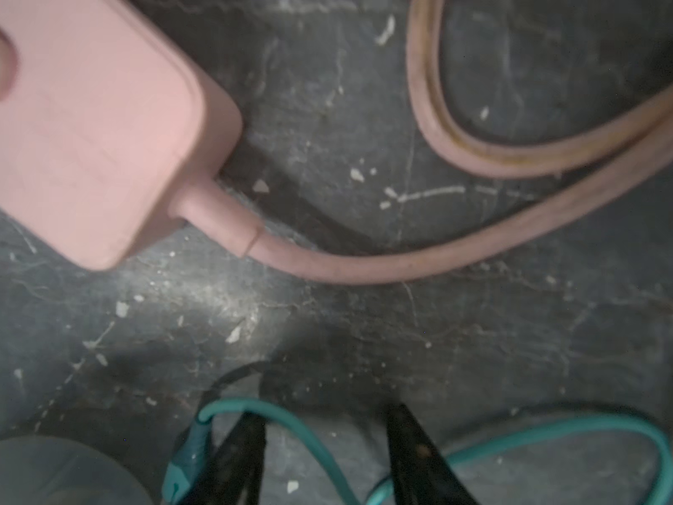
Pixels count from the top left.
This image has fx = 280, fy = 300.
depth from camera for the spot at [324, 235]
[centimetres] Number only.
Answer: 8
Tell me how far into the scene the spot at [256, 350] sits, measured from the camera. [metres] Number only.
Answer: 0.09
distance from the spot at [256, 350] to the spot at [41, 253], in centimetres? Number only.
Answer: 7
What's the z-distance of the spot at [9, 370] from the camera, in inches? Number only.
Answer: 4
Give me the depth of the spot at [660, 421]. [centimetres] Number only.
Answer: 10
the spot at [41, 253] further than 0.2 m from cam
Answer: nope
